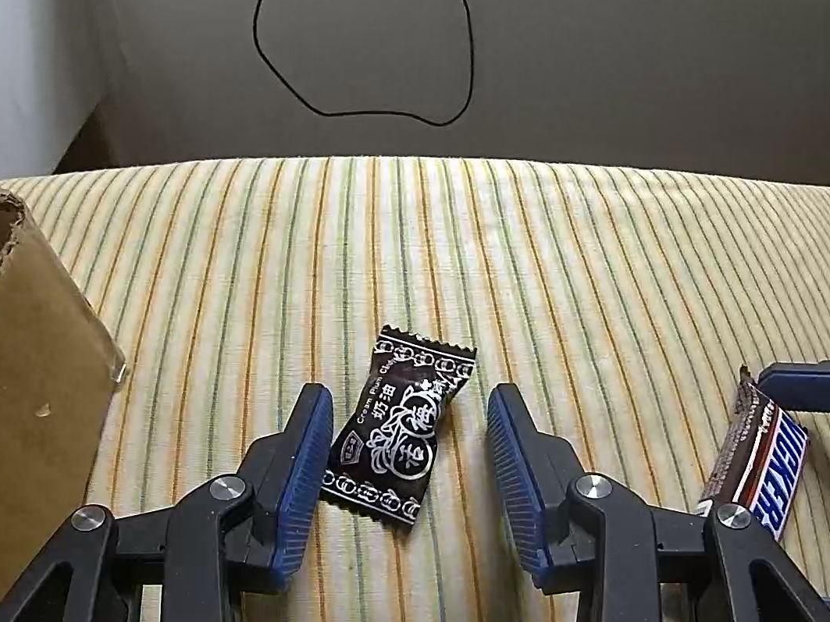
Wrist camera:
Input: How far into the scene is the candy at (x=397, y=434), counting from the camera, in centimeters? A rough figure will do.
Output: Roughly 11 centimeters
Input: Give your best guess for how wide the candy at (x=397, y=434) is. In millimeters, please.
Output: Roughly 22 millimeters
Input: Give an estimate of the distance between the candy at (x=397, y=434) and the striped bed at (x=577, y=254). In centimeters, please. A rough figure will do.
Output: Roughly 10 centimeters
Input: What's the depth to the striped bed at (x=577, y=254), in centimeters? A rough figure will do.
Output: Roughly 17 centimeters
